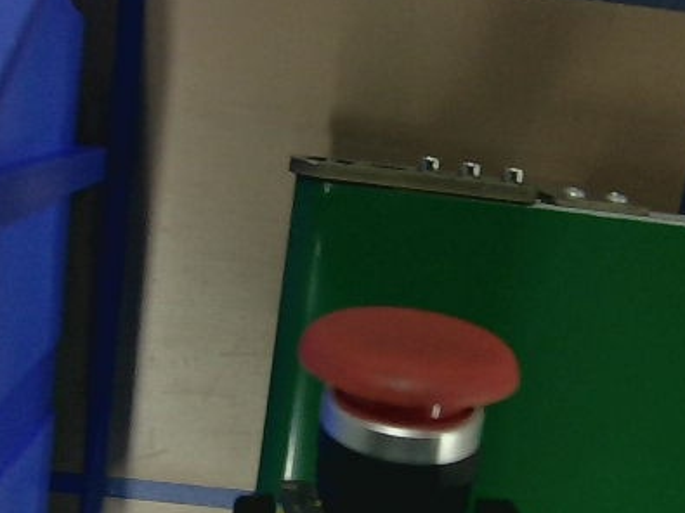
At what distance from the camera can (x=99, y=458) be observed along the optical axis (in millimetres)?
360

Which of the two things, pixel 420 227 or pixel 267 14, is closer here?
pixel 420 227

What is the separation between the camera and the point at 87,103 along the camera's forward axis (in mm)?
326

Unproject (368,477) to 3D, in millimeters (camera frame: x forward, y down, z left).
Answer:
(134, 37, -4)

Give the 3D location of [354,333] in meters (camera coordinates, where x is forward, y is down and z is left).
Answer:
(0.140, 0.013, -0.002)

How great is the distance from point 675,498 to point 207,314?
197 millimetres

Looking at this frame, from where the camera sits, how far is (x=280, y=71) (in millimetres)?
325

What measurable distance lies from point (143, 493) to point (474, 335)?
0.868 ft

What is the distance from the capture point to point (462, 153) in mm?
334

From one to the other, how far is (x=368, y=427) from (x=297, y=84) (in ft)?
0.720

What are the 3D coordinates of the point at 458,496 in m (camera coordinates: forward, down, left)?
(0.139, 0.041, -0.020)

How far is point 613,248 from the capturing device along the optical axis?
0.900 ft

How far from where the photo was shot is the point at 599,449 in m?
0.291

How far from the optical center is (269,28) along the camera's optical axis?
322 millimetres

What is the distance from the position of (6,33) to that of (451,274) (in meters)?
0.156

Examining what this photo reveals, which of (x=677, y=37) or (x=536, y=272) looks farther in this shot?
(x=677, y=37)

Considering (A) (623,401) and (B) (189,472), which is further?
(B) (189,472)

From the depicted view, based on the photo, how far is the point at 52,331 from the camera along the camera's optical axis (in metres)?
0.331

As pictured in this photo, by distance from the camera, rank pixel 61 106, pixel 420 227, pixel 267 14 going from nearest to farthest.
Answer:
pixel 420 227
pixel 61 106
pixel 267 14

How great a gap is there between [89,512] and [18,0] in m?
0.238

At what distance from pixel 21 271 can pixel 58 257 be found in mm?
44

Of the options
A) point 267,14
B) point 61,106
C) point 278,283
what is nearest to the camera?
point 61,106

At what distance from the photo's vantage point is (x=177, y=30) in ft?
1.054
